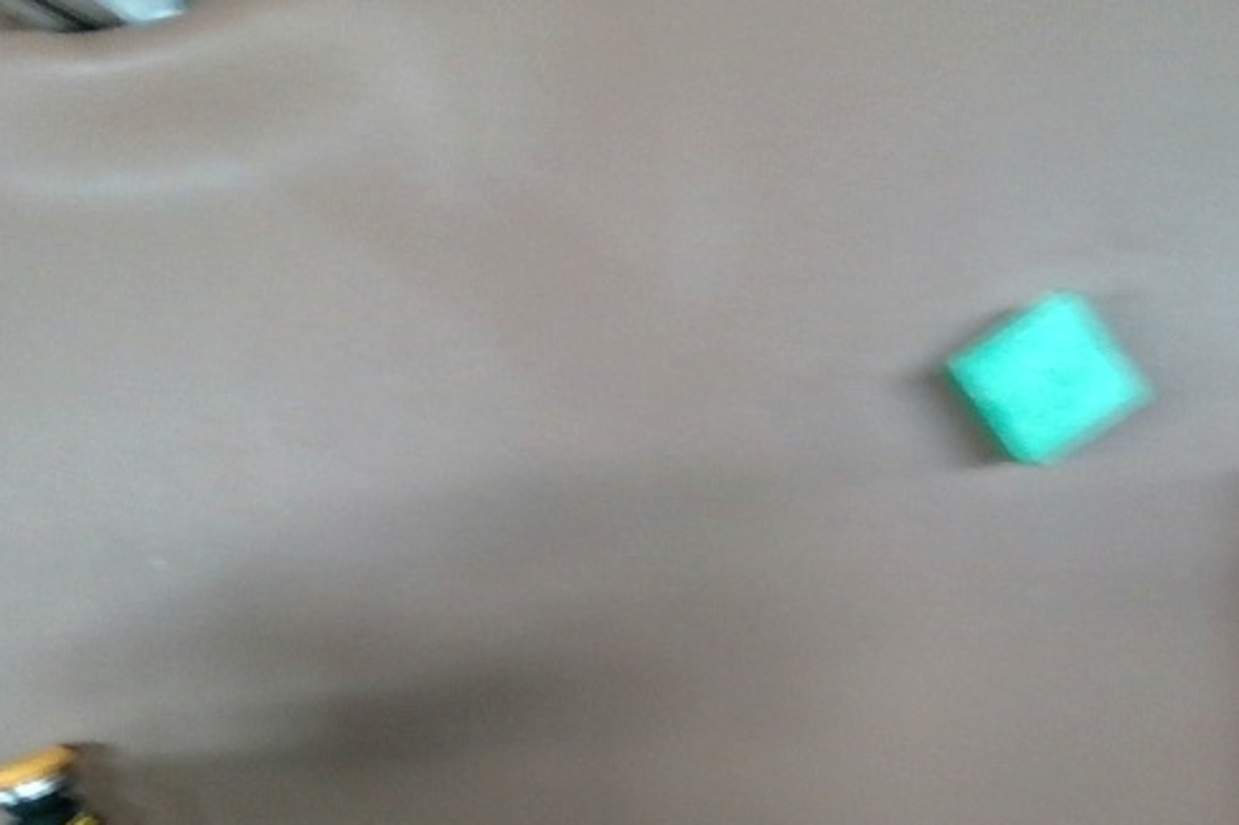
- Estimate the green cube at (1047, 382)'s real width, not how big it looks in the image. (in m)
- The green cube at (1047, 382) is approximately 0.054m in width.
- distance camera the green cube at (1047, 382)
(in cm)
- The distance from the camera to the green cube at (1047, 382) is 36.7cm.
